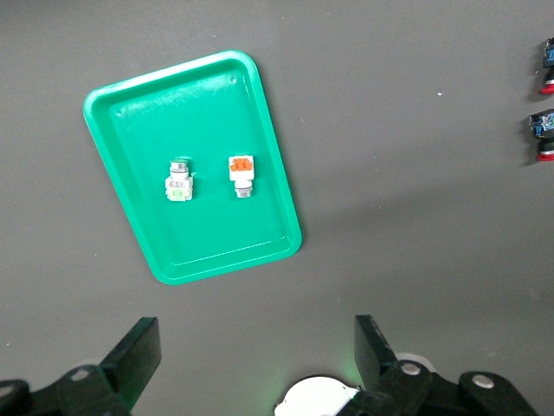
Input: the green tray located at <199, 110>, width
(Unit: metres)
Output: 0.266 m
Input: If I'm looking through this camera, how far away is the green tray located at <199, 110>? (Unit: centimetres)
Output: 51.8 cm
